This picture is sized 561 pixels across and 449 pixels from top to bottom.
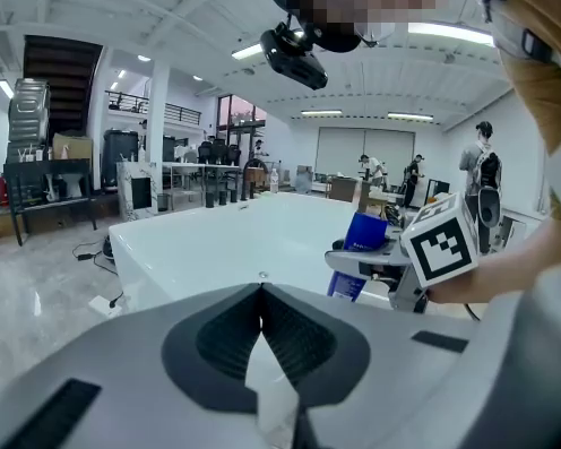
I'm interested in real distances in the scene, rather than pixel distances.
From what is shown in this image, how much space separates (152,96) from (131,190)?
1.615 m

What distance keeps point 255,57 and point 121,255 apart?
11.538 ft

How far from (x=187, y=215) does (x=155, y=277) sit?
46.1 cm

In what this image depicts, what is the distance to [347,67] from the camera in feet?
7.572

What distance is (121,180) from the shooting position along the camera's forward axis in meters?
1.608

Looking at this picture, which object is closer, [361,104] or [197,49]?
[197,49]

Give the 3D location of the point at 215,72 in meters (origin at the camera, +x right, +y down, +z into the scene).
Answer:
(-1.272, -3.136, 2.553)

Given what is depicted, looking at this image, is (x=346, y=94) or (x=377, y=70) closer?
(x=377, y=70)

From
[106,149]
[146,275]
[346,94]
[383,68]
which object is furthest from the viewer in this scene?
[346,94]

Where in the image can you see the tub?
(208,243)

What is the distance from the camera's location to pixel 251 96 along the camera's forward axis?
3.674 m

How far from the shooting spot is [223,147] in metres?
3.969

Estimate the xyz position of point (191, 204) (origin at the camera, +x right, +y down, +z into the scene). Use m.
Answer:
(-1.686, -0.364, 2.964)

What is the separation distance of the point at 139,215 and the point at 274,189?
1.875 metres

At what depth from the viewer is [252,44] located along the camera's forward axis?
61.52 inches

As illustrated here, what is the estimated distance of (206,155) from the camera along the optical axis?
12.948 ft

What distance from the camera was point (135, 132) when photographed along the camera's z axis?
191.3 cm

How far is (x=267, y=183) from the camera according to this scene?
17.227 ft
